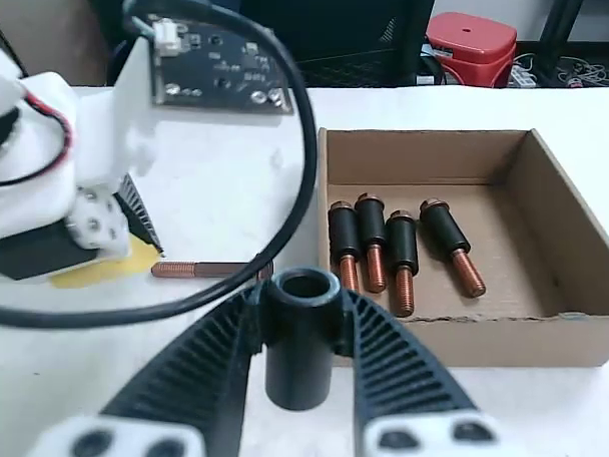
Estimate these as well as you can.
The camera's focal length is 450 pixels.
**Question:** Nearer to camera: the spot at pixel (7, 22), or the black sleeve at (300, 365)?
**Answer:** black sleeve at (300, 365)

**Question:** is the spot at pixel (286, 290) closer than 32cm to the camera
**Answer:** Yes

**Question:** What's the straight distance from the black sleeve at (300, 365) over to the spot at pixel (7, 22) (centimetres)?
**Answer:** 135.1

